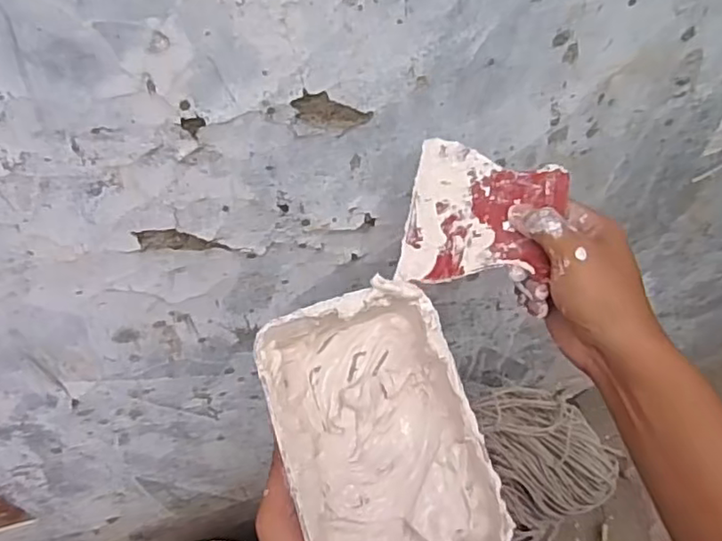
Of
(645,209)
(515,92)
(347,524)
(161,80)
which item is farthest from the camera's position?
(645,209)

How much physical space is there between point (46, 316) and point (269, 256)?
21.3 centimetres

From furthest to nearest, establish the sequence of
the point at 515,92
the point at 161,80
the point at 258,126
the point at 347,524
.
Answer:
the point at 515,92 → the point at 258,126 → the point at 161,80 → the point at 347,524

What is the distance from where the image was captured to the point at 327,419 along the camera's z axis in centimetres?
39.9

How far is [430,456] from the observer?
382 millimetres

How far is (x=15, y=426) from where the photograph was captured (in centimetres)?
72.2

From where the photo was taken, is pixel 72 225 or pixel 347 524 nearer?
pixel 347 524

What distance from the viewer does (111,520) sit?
41.47 inches

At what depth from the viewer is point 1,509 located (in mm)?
901

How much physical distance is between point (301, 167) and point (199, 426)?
1.548 ft

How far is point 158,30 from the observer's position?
1.284 feet

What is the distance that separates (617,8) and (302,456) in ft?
1.316

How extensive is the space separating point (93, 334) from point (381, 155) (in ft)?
1.124

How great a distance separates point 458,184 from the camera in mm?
451

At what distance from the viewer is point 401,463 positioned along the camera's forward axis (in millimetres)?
387

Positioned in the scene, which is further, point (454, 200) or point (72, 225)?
point (72, 225)

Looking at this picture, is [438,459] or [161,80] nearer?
[438,459]

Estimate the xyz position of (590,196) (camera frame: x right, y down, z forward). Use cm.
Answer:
(24.3, -7.9, 66.2)

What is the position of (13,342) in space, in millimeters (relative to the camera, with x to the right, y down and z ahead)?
(-333, 69, 600)

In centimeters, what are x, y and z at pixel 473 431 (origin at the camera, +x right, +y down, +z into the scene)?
(6.5, 9.4, 36.4)

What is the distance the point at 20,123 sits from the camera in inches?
16.45

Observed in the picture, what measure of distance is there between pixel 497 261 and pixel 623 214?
377 mm

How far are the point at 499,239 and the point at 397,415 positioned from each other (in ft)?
0.449
